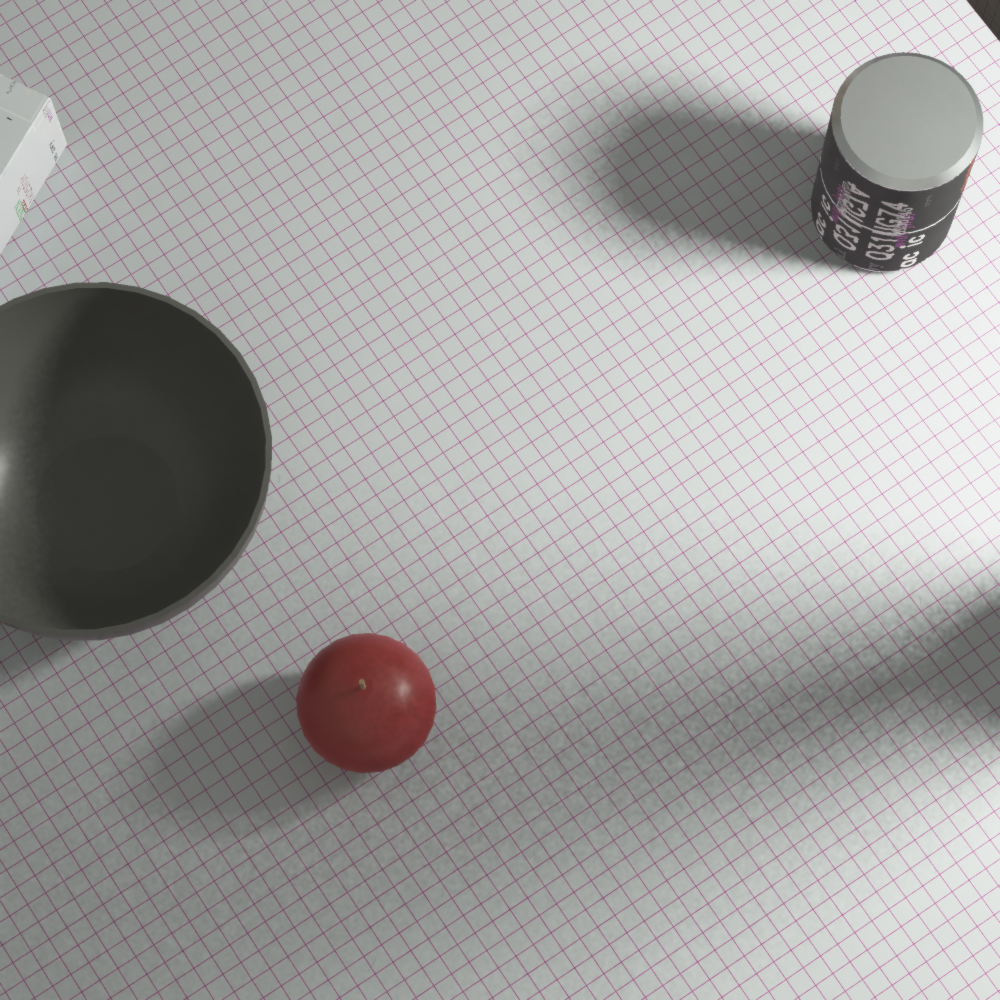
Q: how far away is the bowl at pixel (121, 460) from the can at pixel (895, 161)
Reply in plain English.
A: Straight line: 1.4 feet.
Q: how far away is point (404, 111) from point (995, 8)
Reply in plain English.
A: Straight line: 2.2 feet.
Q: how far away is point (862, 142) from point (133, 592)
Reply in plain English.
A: Straight line: 1.4 feet.
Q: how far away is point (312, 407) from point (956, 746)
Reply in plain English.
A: Straight line: 1.2 feet.
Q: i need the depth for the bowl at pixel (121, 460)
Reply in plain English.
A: 4.6 feet from the camera.
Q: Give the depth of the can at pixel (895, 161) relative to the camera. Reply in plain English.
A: Looks like 4.4 feet.
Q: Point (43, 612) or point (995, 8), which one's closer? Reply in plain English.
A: point (43, 612)
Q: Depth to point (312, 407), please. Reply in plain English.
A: That's 4.7 feet.
